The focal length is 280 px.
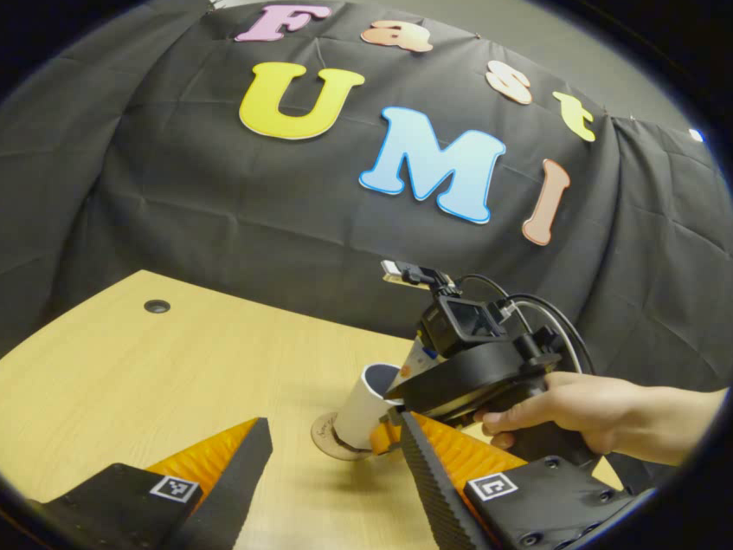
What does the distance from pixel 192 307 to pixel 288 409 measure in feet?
1.150

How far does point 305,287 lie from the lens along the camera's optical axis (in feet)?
2.731

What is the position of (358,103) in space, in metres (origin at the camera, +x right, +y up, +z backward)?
(-0.006, 0.611, -0.712)

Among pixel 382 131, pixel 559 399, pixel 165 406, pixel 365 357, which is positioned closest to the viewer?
pixel 559 399

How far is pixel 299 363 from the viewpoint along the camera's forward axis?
0.466 m

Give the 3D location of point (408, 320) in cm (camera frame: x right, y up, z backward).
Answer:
(14.1, -17.2, -90.9)

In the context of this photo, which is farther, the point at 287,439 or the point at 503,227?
the point at 503,227

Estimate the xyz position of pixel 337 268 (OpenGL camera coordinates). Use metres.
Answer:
(-0.088, 0.024, -0.834)

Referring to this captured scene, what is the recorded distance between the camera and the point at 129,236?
68.1 cm

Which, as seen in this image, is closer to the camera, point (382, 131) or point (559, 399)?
point (559, 399)

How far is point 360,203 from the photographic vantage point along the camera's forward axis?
0.796 metres

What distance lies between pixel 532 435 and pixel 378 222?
2.447 feet

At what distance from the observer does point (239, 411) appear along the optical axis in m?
0.292

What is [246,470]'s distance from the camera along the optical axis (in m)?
0.081

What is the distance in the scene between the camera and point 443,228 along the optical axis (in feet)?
2.784

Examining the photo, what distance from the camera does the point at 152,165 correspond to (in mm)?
640

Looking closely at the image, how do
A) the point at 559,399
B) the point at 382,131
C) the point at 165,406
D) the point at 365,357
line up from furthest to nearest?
1. the point at 382,131
2. the point at 365,357
3. the point at 165,406
4. the point at 559,399

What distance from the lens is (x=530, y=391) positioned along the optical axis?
17.6 cm

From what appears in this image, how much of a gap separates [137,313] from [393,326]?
2.450 ft

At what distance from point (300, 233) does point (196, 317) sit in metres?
0.418

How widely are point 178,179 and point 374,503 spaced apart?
994 millimetres

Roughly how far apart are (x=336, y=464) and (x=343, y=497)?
0.184ft

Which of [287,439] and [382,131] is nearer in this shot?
[287,439]
